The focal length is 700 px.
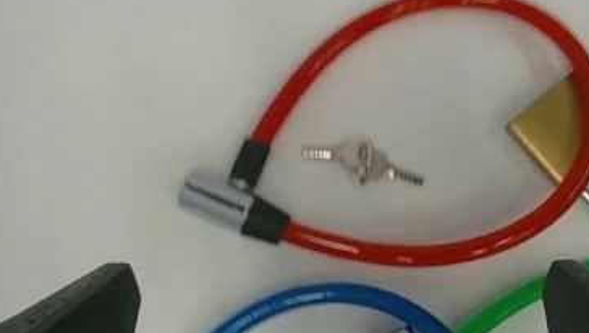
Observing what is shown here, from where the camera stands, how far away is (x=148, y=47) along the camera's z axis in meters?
0.438

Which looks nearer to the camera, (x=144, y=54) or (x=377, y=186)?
(x=377, y=186)

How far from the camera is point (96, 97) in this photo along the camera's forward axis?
0.430 meters

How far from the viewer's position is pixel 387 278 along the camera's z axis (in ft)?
1.291

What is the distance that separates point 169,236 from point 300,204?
0.252 ft

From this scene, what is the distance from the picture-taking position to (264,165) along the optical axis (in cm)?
40.4

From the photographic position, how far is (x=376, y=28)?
433 mm

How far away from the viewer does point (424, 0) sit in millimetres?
432

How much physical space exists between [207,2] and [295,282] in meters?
0.184

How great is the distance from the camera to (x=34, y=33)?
0.443 m

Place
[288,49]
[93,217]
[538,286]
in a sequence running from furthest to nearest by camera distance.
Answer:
[288,49] > [93,217] > [538,286]

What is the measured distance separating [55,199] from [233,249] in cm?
10.7

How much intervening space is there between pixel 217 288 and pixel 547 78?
0.777ft

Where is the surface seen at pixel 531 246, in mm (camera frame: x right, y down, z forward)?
(138, 47, 396)

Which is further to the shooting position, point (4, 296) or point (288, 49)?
point (288, 49)

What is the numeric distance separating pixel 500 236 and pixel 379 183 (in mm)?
77

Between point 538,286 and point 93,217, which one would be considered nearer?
point 538,286

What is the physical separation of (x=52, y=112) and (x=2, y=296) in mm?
110

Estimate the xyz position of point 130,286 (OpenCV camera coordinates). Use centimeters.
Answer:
(-3.4, 2.5, 14.8)

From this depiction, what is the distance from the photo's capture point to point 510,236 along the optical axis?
14.87 inches

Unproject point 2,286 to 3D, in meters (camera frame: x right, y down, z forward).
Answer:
(-0.161, 0.067, 0.399)

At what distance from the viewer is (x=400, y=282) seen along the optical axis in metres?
0.393

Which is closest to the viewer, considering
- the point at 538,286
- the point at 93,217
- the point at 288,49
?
the point at 538,286
